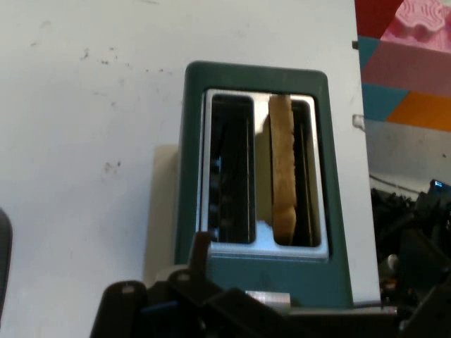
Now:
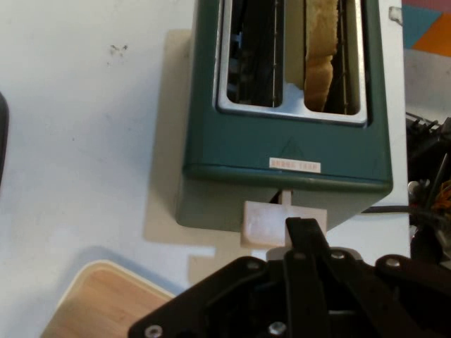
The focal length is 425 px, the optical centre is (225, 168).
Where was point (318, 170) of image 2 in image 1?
[288, 300]
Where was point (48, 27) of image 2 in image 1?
[49, 149]
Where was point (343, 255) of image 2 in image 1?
out of view
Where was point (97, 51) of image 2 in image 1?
[93, 168]
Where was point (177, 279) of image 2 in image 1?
out of view
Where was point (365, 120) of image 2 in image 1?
[327, 255]
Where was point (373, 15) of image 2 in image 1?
[329, 155]
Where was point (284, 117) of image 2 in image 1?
[257, 255]
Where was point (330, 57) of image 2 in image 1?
[292, 207]
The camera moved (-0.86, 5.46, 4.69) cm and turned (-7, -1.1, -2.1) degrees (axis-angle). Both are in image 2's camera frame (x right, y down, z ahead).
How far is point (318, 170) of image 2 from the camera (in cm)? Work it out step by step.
In image 1: (288, 300)
Lens distortion: small
Without the rotation = (288, 300) rotated by (7, 1.1, 2.1) degrees = (291, 247)
Shift in y = 247 - 170 = 77 px
Pixels from centre = 247 - 168 = 79 px
Depth = (focal length · move down - pixels from centre · move ahead) / shift = (425 · 5.46 - 79 · 4.69) / 77 = (2320.5 - 370.51) / 77 = 1949.99 / 77 = 25.3 cm
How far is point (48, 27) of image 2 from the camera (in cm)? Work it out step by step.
In image 1: (49, 149)
Lens distortion: small
Without the rotation = (49, 149) rotated by (7, 1.1, 2.1) degrees = (58, 90)
Shift in y = 90 - 27 = 63 px
Pixels from centre = 90 - 168 = -78 px
Depth = (focal length · move down - pixels from centre · move ahead) / shift = (425 · 5.46 - (-78) · 4.69) / 63 = (2320.5 - (-365.82)) / 63 = 2686.32 / 63 = 42.6 cm
